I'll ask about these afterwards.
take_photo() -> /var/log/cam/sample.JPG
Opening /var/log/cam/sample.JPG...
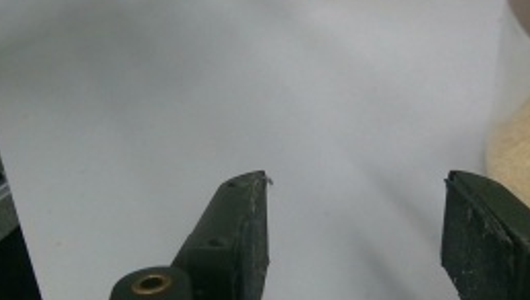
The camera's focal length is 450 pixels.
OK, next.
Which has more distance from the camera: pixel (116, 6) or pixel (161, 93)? pixel (116, 6)
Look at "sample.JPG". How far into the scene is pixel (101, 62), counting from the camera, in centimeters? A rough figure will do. 28 centimeters
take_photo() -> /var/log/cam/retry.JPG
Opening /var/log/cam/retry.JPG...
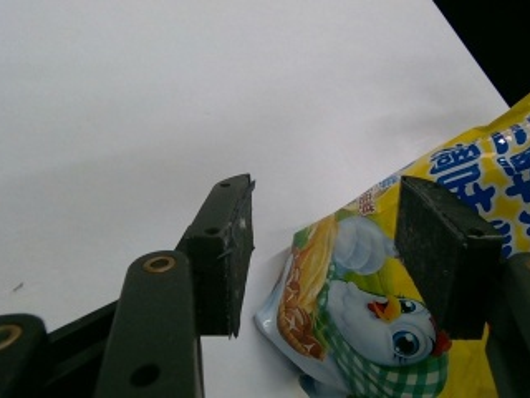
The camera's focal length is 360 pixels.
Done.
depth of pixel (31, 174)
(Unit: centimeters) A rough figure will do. 18 centimeters
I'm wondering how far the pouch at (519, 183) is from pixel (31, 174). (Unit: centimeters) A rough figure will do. 21 centimeters
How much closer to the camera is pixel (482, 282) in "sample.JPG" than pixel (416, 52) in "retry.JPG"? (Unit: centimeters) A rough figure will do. 38 centimeters
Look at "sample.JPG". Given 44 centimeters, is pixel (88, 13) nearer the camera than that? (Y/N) Y
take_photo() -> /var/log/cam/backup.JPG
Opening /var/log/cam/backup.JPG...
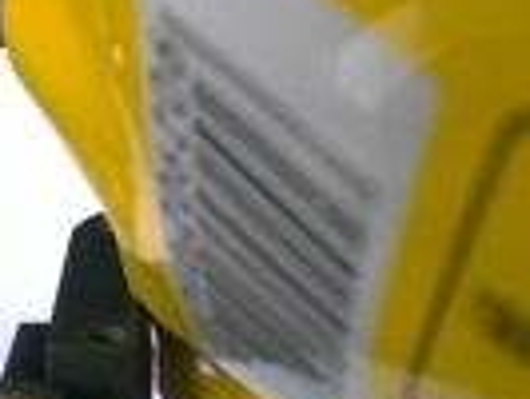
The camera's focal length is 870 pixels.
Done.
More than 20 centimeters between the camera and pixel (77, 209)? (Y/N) Y
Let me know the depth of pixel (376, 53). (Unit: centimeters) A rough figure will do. 4 centimeters
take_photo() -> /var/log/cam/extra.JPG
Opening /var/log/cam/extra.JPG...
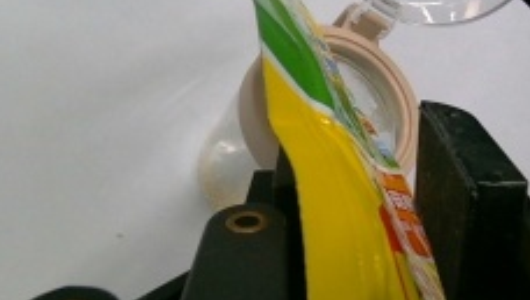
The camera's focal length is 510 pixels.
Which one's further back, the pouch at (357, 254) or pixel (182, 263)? pixel (182, 263)
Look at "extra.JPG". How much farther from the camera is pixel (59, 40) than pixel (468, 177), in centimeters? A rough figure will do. 20 centimeters
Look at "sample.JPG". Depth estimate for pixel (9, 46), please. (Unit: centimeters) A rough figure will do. 33 centimeters
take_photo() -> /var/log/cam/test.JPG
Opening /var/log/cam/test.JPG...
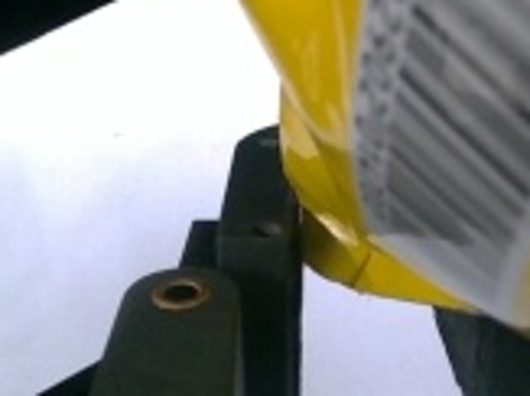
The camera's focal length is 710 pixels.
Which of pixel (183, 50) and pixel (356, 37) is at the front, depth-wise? pixel (356, 37)
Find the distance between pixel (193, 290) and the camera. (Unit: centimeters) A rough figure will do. 8 centimeters
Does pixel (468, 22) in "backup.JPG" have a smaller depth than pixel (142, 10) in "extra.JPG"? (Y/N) Y
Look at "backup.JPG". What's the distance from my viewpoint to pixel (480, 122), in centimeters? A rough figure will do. 4 centimeters
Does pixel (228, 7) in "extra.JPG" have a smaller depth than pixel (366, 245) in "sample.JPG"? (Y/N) N
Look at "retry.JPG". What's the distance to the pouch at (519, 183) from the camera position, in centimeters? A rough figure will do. 12 centimeters
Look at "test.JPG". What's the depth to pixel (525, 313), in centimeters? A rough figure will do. 7 centimeters
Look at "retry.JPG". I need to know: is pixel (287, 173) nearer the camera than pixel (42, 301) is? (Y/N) N
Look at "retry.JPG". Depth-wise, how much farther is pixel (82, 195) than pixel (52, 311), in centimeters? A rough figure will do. 3 centimeters
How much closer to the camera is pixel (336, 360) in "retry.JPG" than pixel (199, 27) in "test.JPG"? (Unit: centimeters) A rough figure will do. 20 centimeters
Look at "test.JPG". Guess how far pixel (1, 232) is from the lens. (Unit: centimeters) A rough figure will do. 31 centimeters
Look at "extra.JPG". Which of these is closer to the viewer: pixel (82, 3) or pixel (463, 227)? pixel (463, 227)
